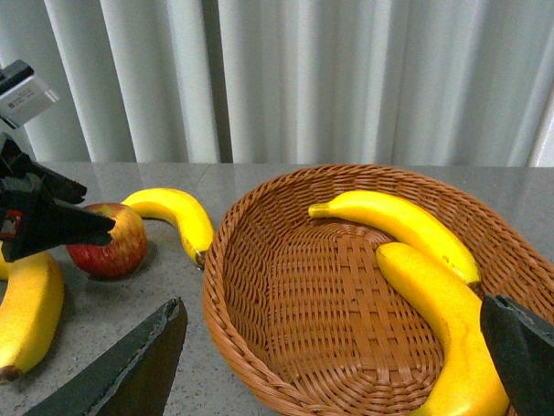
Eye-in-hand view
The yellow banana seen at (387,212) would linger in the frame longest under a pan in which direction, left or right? right
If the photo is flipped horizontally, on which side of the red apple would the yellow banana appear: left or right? left
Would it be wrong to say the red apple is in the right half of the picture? yes
